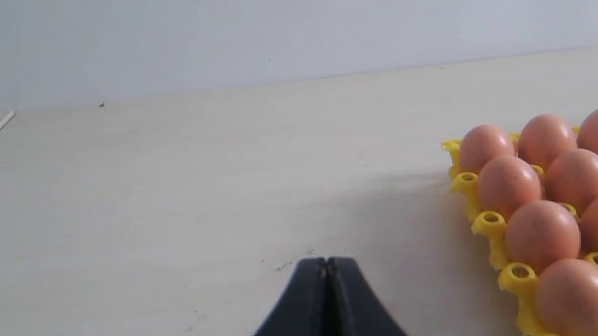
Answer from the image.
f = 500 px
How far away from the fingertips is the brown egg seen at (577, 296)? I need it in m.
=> About 0.189 m straight-line.
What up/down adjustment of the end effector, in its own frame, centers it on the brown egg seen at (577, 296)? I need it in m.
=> Move 0.081 m down.
